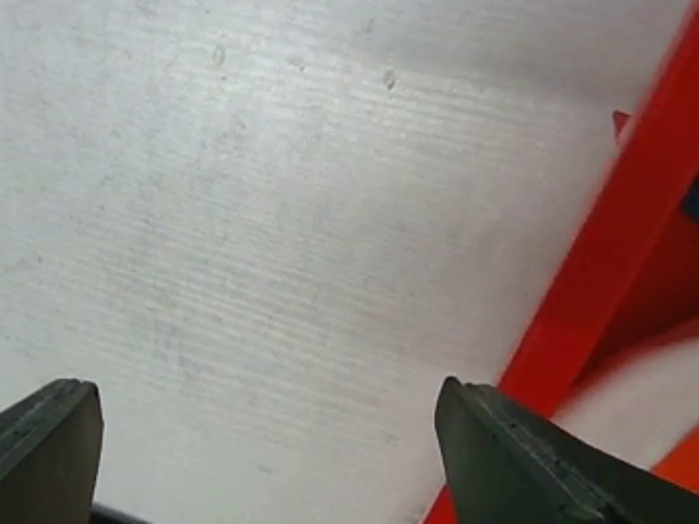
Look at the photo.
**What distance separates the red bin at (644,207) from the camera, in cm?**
15.9 centimeters

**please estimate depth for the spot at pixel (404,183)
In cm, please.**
25.2 centimeters

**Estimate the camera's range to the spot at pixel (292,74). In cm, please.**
24.4 centimeters

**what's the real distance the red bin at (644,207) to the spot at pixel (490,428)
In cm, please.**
6.2 centimeters

